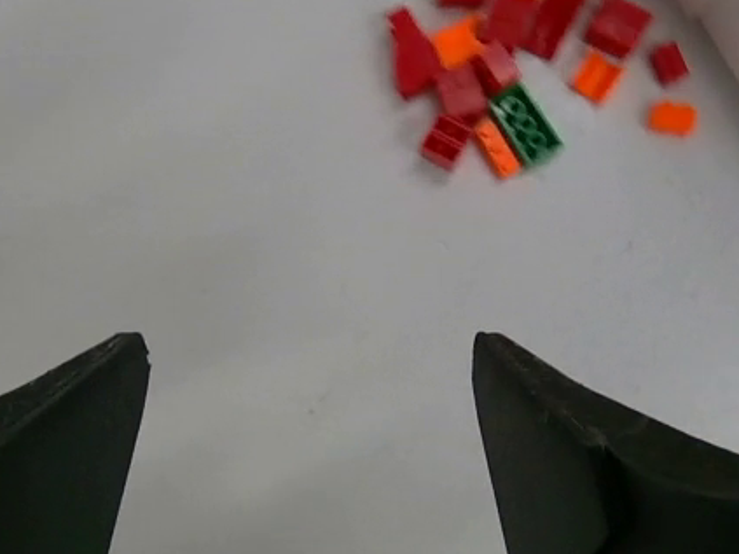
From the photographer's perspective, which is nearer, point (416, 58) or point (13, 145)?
point (416, 58)

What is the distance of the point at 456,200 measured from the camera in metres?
0.288

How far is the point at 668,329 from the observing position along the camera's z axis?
281 millimetres

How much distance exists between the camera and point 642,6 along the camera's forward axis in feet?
0.923

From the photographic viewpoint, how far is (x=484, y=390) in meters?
0.138

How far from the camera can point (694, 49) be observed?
0.280m

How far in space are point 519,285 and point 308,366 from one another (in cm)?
9.5

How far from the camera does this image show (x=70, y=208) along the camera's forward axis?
0.991 ft

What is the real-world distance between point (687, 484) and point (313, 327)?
231 mm

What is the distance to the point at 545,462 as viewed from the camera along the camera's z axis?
10.0cm

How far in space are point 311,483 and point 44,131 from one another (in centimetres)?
19.8

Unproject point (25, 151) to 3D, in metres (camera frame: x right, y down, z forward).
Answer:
(-0.158, -0.058, 0.304)

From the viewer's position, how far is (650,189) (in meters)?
0.282

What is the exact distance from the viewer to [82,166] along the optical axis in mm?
302

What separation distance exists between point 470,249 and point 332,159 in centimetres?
7.0

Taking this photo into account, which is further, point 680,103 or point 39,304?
point 39,304

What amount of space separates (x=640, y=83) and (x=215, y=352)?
0.210 meters

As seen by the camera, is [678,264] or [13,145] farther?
[13,145]

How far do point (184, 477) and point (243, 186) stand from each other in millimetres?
131

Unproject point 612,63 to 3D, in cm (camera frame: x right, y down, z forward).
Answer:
(9.7, -8.5, 27.7)

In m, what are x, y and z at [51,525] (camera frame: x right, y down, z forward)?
(-0.048, 0.037, 0.099)
